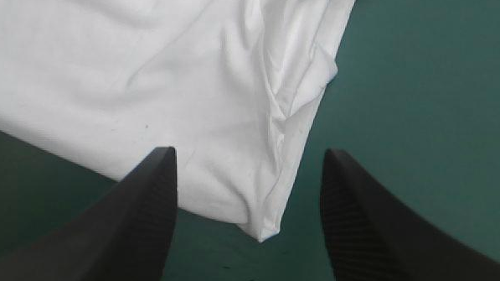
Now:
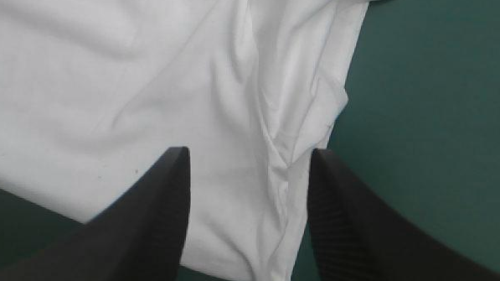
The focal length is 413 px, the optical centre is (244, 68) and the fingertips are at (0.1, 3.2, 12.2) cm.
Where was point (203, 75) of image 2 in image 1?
[213, 43]
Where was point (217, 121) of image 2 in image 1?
[224, 82]
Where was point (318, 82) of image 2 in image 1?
[315, 50]
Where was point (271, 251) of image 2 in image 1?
[266, 193]
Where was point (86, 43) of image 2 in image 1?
[107, 11]
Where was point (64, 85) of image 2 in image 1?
[82, 48]
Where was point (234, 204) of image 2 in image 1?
[235, 152]
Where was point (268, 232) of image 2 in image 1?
[265, 176]
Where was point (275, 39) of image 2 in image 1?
[282, 8]
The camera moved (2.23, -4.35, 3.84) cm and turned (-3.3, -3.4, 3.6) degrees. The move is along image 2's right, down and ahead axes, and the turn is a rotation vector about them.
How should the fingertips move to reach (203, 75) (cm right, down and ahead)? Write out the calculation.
Match in image 1: (213, 43)
Lens distortion: small
With the camera's turn undone = (213, 43) rotated by (3.3, 3.4, -3.6) degrees = (235, 20)
Parallax in y = 20 - 75 = -55 px
Pixels from centre = 20 - 68 = -48 px
Depth = (focal length * move down - pixels from centre * move ahead) / parallax = (413 * (-4.35) - (-48) * 3.84) / (-55) = (-1796.55 - (-184.32)) / (-55) = -1612.23 / (-55) = 29.3 cm
Right of the camera = (x - centre x) * depth / focal length = (203 - 244) * 29.3 / 413 = -2.9 cm
Down from the camera = (y - centre y) * depth / focal length = (75 - 68) * 29.3 / 413 = 0.5 cm
Offset = (right, down, depth) - fingertips = (-2.9, 0.5, 29.3) - (0.1, 3.2, 12.2) = (-3.0, -2.7, 17.1) cm
If I closed now, would that point be between the fingertips? no
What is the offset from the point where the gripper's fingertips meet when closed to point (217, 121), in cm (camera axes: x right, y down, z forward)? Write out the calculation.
Match in image 1: (224, 82)
Lens distortion: small
With the camera's turn undone = (224, 82) rotated by (3.3, 3.4, -3.6) degrees = (249, 59)
Parallax in y = 59 - 121 = -62 px
Pixels from centre = 59 - 68 = -9 px
Depth = (focal length * move down - pixels from centre * move ahead) / parallax = (413 * (-4.35) - (-9) * 3.84) / (-62) = (-1796.55 - (-34.56)) / (-62) = -1761.99 / (-62) = 28.4 cm
Right of the camera = (x - centre x) * depth / focal length = (217 - 244) * 28.4 / 413 = -1.9 cm
Down from the camera = (y - centre y) * depth / focal length = (121 - 68) * 28.4 / 413 = 3.6 cm
Offset = (right, down, depth) - fingertips = (-1.9, 3.6, 28.4) - (0.1, 3.2, 12.2) = (-2.0, 0.4, 16.2) cm
If I closed now, would that point be between the fingertips? no
